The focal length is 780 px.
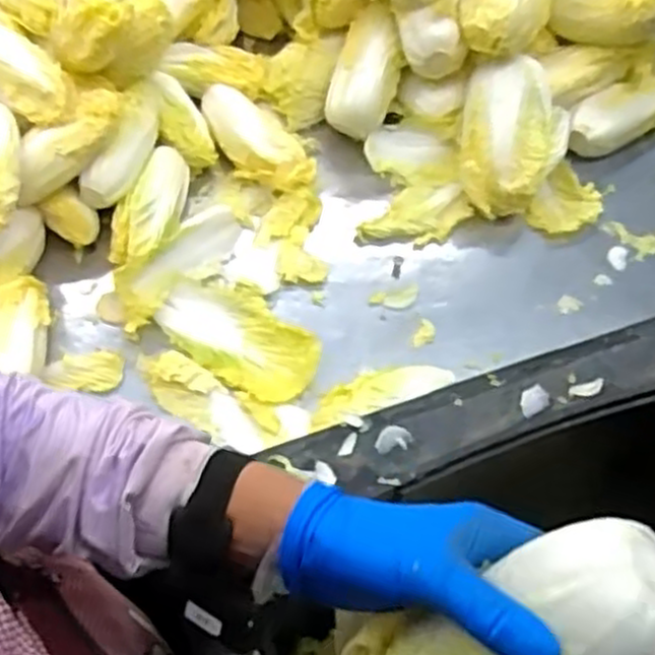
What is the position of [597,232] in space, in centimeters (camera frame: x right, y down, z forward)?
(28.9, -10.0, 89.6)

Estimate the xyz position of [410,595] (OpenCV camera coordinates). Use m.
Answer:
(0.037, 0.120, 0.346)

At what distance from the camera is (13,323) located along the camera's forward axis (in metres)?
0.690

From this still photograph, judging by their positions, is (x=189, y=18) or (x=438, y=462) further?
(x=189, y=18)

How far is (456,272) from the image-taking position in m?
0.847

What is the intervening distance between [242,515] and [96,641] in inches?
5.94

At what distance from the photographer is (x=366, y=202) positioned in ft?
2.919

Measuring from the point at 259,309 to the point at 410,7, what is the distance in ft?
1.146

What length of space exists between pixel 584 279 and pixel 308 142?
0.336 m

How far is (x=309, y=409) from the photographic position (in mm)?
724

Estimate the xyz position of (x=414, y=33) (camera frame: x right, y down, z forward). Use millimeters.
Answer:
(86, -299, 845)

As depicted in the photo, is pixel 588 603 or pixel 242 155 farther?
pixel 242 155

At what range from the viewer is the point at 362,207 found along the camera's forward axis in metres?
0.888

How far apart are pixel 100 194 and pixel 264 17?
348mm

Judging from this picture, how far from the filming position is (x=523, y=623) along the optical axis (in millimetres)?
331

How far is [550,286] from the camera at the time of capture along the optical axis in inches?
33.65

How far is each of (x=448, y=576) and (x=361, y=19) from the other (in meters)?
0.687

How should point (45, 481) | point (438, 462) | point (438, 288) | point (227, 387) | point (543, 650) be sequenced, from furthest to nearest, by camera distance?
point (438, 288) → point (227, 387) → point (438, 462) → point (45, 481) → point (543, 650)

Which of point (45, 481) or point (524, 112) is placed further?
point (524, 112)

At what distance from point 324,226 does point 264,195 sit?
0.254 ft

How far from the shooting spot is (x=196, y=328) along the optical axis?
76.5 centimetres

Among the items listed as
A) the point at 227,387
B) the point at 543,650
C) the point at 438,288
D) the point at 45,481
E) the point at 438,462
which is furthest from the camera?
the point at 438,288

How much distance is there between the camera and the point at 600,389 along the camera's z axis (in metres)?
0.606
